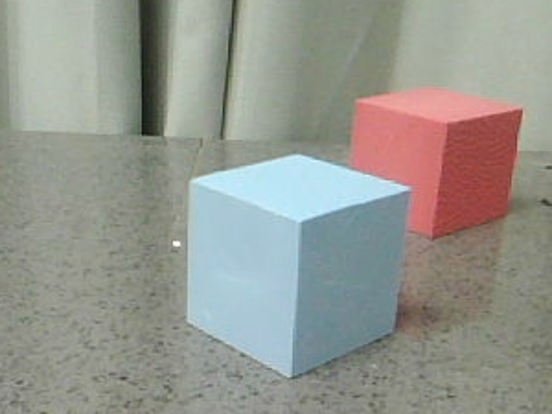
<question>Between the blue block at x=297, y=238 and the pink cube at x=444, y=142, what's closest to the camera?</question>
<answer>The blue block is nearer.</answer>
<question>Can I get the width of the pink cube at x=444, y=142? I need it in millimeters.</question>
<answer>It's about 83 mm across.</answer>
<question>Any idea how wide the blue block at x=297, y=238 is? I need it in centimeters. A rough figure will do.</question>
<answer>8 cm, roughly.</answer>
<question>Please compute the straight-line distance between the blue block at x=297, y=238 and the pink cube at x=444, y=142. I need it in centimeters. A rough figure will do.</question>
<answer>About 17 cm, straight-line.</answer>
